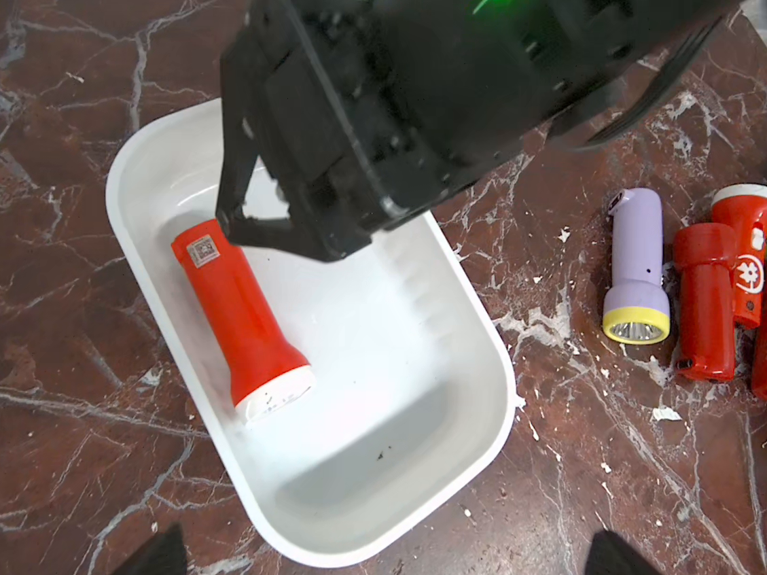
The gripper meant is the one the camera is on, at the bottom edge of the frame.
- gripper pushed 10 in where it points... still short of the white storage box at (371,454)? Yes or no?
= No
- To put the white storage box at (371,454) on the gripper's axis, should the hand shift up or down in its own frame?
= down
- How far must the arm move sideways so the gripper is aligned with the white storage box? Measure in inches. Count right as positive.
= -0.3
